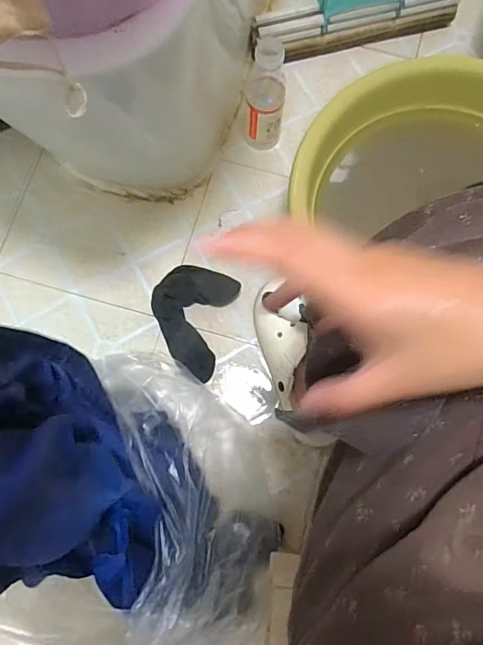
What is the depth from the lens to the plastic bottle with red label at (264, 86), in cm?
73.3
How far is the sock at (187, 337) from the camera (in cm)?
73.8
